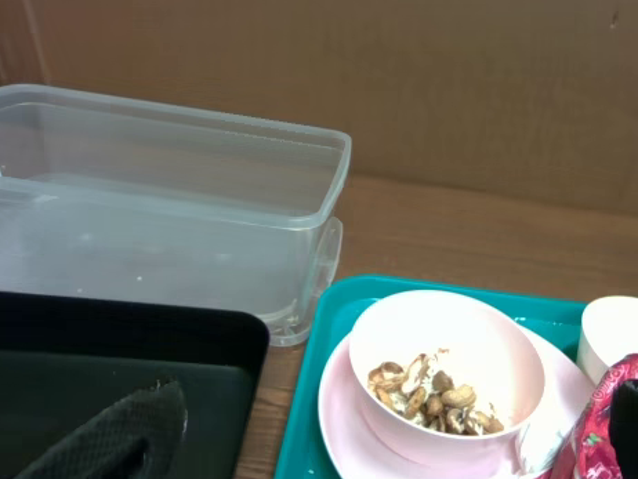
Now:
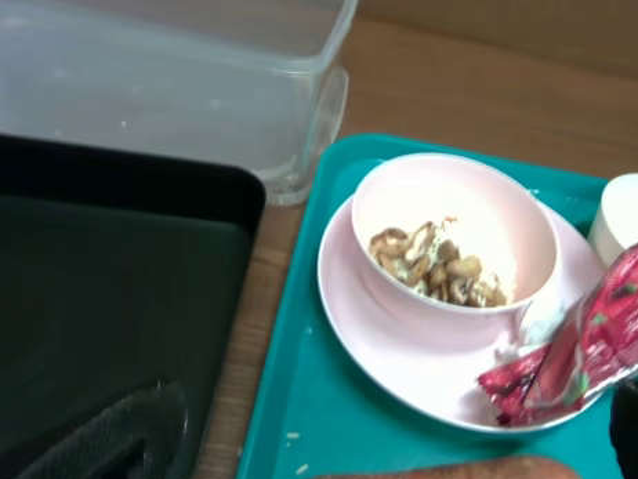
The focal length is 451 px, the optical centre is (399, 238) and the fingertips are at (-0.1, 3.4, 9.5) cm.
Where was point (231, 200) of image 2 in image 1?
[235, 344]
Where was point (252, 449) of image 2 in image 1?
out of view
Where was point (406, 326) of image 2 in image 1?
[407, 460]
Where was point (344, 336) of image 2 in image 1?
[345, 473]
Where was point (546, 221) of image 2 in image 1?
[531, 346]
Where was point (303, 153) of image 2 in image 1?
[302, 297]
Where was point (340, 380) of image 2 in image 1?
out of view
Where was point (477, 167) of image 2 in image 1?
[465, 299]
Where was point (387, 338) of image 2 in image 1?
[388, 474]
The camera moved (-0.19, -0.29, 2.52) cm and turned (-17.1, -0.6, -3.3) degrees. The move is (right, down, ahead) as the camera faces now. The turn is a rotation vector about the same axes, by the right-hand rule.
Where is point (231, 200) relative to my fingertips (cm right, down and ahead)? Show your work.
Same point in image 1: (235, 344)
Lens distortion: small
Without the rotation = (235, 344) rotated by (17.1, 0.6, 3.3) degrees = (242, 198)
Parallax in x = 242 - 231 = 11 px
Pixels from centre = 242 - 399 = -157 px
Depth = (focal length * move right - pixels from centre * move ahead) / parallax = (451 * (-0.19) - (-157) * 2.52) / 11 = (-85.69 - (-395.64)) / 11 = 309.95 / 11 = 28.2 cm
Right of the camera = (x - centre x) * depth / focal length = (231 - 399) * 28.2 / 451 = -10.5 cm
Down from the camera = (y - centre y) * depth / focal length = (200 - 238) * 28.2 / 451 = -2.4 cm
From the fingertips = (right, down, depth) - fingertips = (-10.5, -2.4, 28.2) - (-0.1, 3.4, 9.5) = (-10.4, -5.8, 18.7) cm
Between the fingers? no
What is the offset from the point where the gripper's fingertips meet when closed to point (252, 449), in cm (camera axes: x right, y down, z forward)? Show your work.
Same point in image 1: out of view, so can't triangulate
Estimated depth: about 18.9 cm
Right of the camera = (x - centre x) * depth / focal length = (252 - 399) * 18.9 / 451 = -6.2 cm
Down from the camera = (y - centre y) * depth / focal length = (449 - 238) * 18.9 / 451 = 8.8 cm
From the fingertips = (right, down, depth) - fingertips = (-6.2, 8.8, 18.9) - (-0.1, 3.4, 9.5) = (-6.1, 5.4, 9.4) cm
Between the fingers? no
